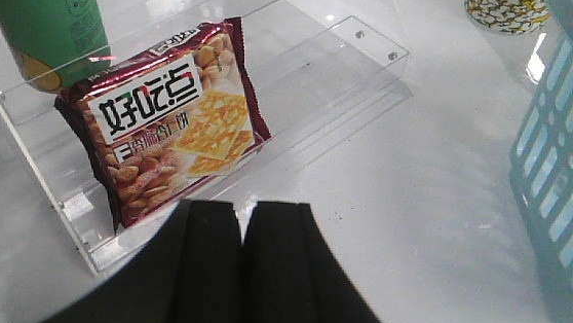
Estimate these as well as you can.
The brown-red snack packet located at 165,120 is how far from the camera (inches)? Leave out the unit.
14.2
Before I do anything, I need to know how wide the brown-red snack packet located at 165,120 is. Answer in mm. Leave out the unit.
137
